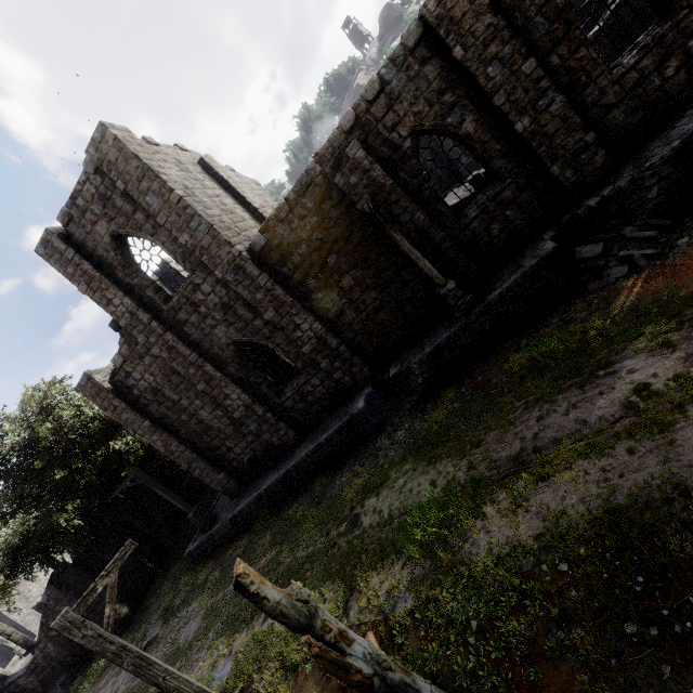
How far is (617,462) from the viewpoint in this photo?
5.66 metres

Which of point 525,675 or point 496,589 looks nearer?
point 525,675

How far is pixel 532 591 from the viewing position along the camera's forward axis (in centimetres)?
536

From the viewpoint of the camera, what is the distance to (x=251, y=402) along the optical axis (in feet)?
49.0

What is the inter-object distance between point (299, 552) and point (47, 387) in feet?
63.9

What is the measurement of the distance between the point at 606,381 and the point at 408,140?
873 centimetres

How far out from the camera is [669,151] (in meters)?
8.52

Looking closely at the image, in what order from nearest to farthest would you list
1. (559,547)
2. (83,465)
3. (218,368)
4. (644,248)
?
(559,547)
(644,248)
(218,368)
(83,465)

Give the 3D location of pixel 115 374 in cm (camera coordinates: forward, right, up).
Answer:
(1573, -1050, -125)

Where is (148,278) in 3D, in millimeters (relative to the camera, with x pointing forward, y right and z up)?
(14062, -8020, 2747)

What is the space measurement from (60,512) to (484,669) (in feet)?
65.4

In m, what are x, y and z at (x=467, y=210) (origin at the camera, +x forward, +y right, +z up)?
(11.62, 4.05, 4.56)

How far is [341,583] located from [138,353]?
40.8 feet

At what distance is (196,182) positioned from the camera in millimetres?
14578

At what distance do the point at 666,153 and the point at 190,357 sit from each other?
53.8 ft

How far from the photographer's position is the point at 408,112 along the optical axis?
10.5 meters

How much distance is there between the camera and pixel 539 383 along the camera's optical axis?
27.3 feet

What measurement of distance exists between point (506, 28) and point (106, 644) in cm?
1628

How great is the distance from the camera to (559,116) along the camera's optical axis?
9828 mm

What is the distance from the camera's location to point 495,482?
7.21 metres

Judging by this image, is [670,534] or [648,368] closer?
[670,534]

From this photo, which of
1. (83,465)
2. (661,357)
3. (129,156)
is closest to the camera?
(661,357)
